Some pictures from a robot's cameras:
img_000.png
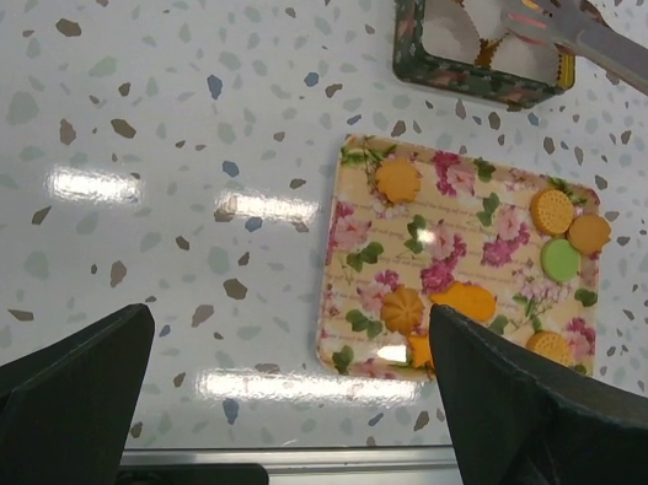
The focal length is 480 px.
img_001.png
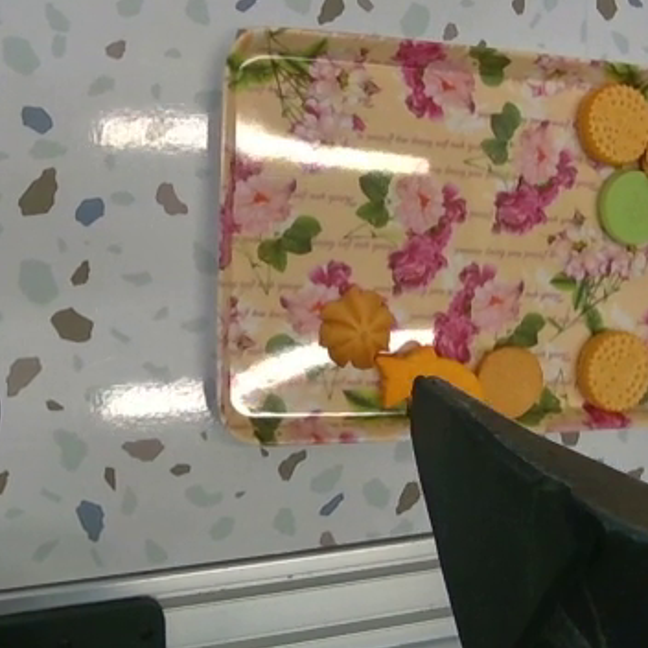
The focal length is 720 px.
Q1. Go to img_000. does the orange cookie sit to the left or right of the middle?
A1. right

